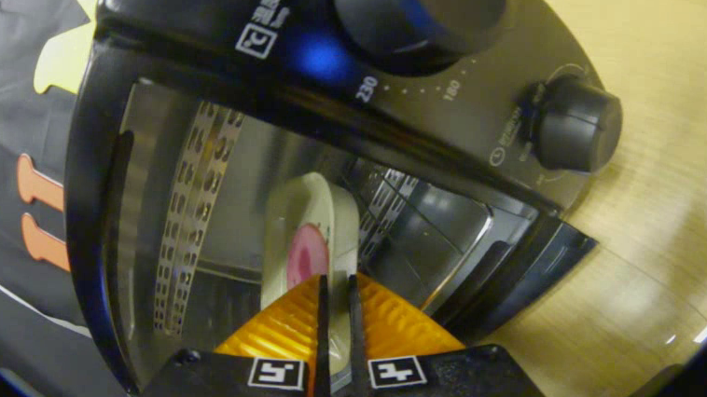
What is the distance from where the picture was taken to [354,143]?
69 mm

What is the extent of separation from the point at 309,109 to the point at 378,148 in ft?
0.07

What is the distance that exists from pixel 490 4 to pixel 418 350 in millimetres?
103

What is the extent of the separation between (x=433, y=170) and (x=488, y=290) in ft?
0.33

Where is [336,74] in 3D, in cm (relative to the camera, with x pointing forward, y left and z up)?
(5.6, 0.3, 2.9)

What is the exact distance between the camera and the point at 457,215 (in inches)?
6.89

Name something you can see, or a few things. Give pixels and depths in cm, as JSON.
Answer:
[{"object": "electric oven", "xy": [331, 98], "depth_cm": 6.0}]

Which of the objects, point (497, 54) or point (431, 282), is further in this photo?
point (431, 282)

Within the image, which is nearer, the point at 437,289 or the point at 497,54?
the point at 497,54

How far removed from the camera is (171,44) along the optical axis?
4.3cm

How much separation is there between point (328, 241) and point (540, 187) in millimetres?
102

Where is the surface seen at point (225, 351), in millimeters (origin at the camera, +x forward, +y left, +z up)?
(75, 37, -55)

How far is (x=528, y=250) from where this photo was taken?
125mm

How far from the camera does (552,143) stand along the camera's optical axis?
3.13 inches

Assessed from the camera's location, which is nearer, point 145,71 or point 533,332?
point 145,71

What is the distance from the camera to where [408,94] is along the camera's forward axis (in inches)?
2.49

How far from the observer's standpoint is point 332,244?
142 millimetres

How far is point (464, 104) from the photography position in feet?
0.23
